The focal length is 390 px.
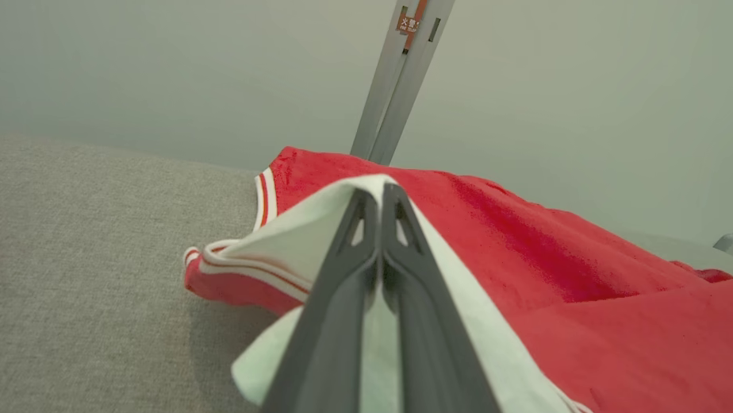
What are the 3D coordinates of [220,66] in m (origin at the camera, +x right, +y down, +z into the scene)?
(-0.211, -0.203, 0.541)

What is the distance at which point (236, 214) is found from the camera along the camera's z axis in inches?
11.10

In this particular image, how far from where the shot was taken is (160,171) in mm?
304

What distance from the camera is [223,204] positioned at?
0.287m

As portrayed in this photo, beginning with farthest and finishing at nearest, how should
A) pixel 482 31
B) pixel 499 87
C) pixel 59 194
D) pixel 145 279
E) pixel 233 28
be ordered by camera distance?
pixel 499 87
pixel 482 31
pixel 233 28
pixel 59 194
pixel 145 279

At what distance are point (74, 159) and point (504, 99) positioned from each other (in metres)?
0.589

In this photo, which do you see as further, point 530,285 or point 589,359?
point 530,285

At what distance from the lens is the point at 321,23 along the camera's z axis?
524 millimetres

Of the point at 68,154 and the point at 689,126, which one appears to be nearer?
the point at 68,154

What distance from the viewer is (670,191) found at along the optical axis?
32.30 inches

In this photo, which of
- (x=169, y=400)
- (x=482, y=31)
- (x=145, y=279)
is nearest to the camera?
(x=169, y=400)

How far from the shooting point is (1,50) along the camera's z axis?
483 mm

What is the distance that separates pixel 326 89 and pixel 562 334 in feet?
1.544

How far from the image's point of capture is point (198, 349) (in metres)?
0.193

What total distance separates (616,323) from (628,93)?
0.583 metres

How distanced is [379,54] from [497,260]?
388 millimetres

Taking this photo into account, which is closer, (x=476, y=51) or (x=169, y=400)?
(x=169, y=400)

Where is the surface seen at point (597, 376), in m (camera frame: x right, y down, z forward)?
(0.127, 0.093, 0.216)

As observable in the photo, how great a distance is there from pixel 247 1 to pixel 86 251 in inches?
16.12

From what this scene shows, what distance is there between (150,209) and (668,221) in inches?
41.08

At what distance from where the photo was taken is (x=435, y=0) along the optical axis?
527 mm

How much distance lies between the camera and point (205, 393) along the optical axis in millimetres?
179

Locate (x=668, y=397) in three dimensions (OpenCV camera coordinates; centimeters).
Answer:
(16.6, 10.5, 21.5)
